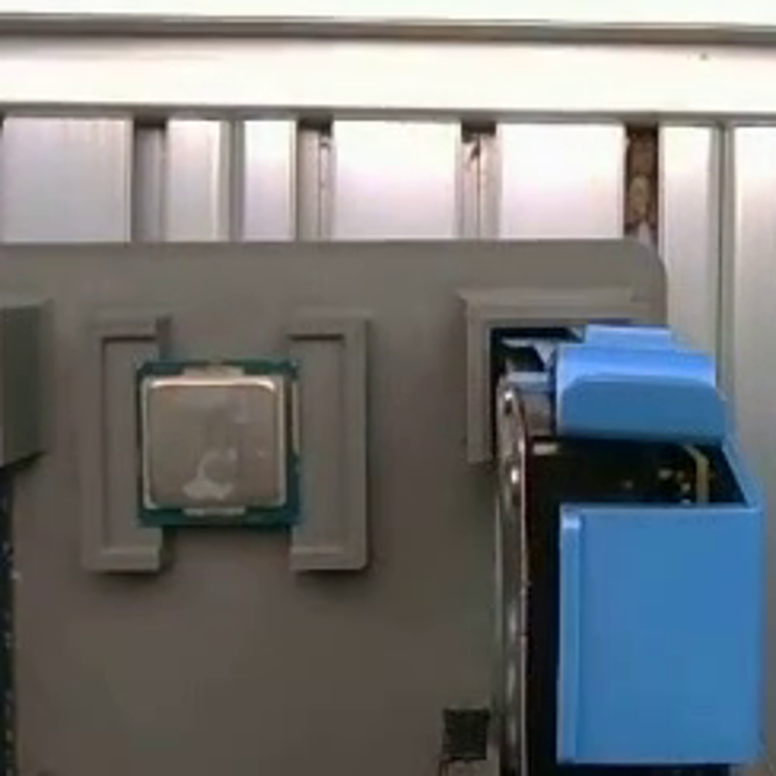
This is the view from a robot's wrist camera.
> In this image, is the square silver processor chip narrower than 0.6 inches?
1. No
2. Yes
1
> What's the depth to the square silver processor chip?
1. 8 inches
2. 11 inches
2
